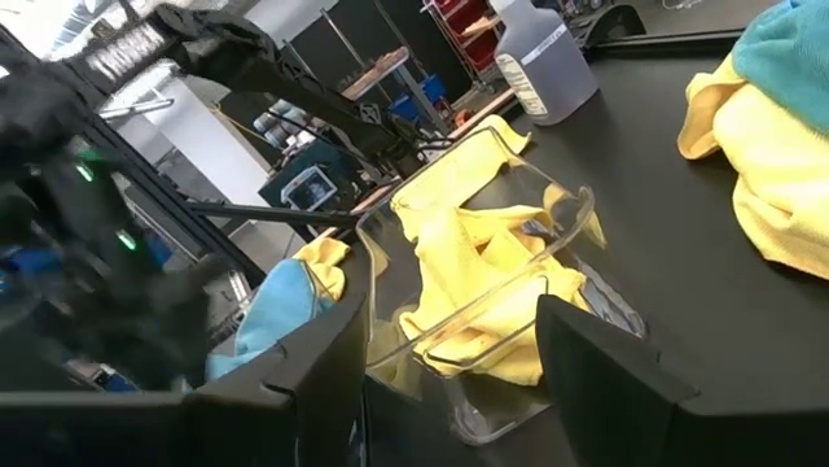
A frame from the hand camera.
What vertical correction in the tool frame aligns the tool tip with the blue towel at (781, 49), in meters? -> Up 0.076 meters
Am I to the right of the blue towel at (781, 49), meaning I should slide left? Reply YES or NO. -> NO
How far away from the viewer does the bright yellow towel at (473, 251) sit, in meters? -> Approx. 0.296 meters
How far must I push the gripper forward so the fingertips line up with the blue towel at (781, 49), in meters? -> Approx. 0.222 meters
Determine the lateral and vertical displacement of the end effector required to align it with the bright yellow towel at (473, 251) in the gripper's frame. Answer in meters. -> Right 0.030 meters / down 0.058 meters
